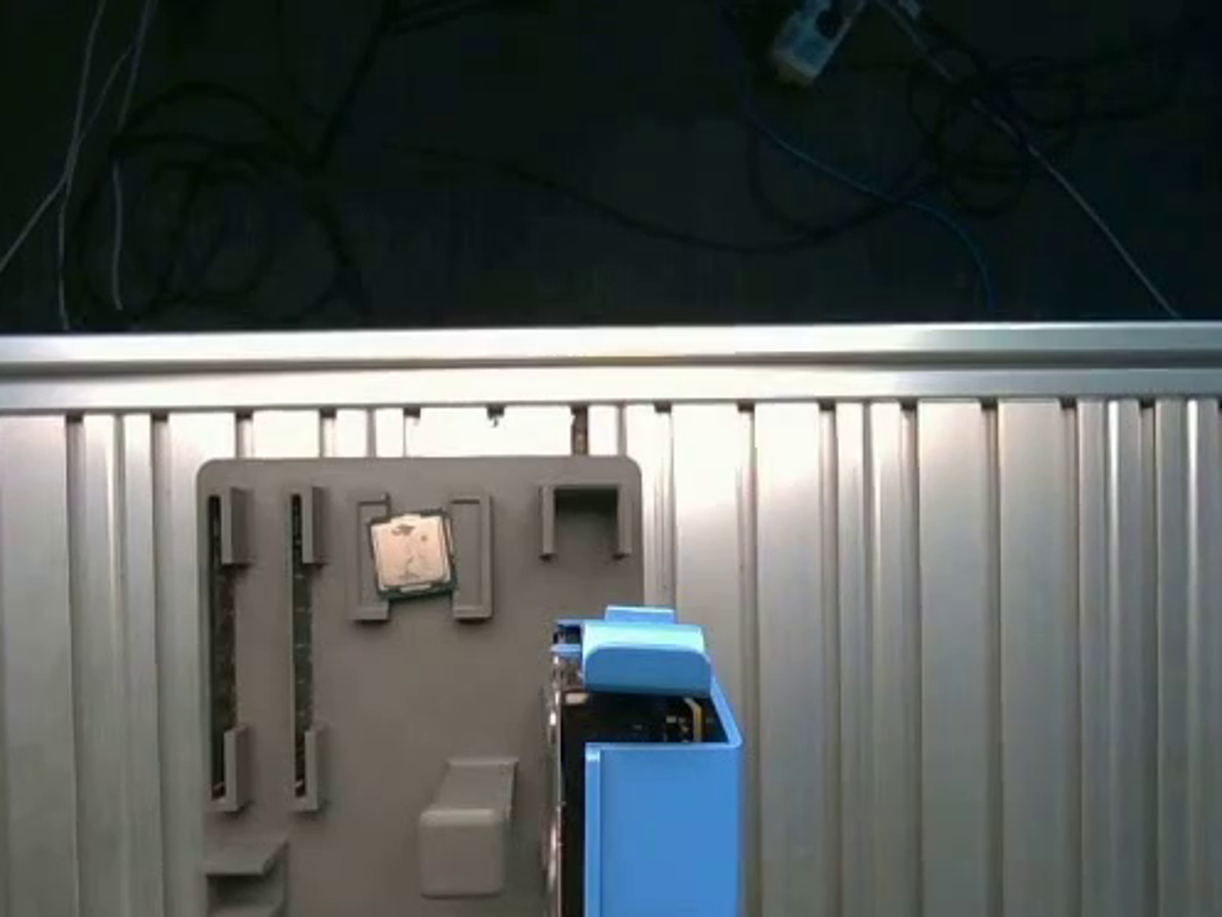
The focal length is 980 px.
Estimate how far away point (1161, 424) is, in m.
0.47
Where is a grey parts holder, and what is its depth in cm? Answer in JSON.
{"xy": [377, 775], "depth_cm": 45.7}
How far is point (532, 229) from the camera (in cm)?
130.0
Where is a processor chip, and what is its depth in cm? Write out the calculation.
Position in the image: (411, 547)
Opposite edges: (407, 513), (418, 596)
Apparent size = √((418 − 407)² + (596 − 513)²) = 84 px
Physical size ≈ 3.8 cm
Depth = focal length × physical size ÷ apparent size = 980 × 3.8 ÷ 84 = 44.3 cm
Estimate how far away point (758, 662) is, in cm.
47.0
